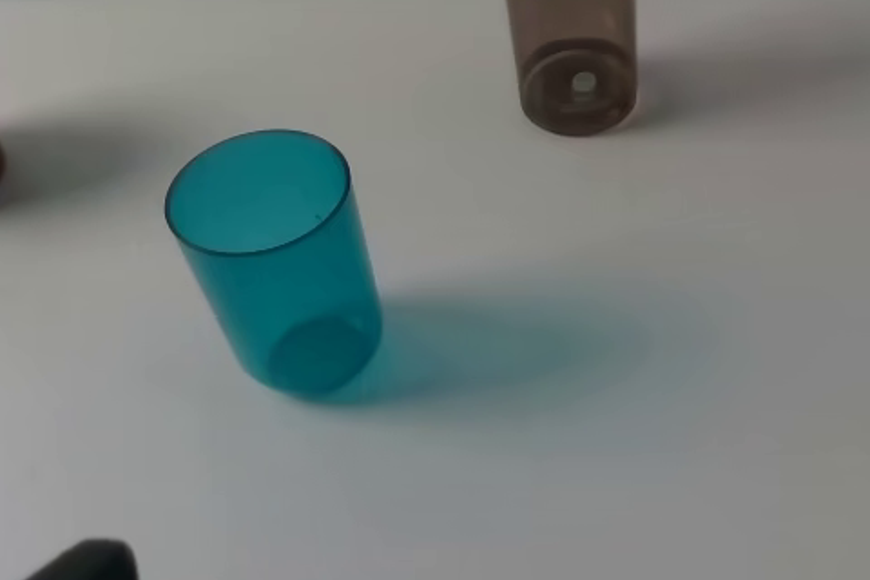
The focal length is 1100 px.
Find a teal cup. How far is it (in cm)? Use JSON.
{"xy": [278, 261], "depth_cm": 39.2}
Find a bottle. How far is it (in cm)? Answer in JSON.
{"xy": [566, 0], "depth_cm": 49.5}
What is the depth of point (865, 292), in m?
0.465
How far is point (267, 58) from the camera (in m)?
0.601
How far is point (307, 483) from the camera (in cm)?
42.3
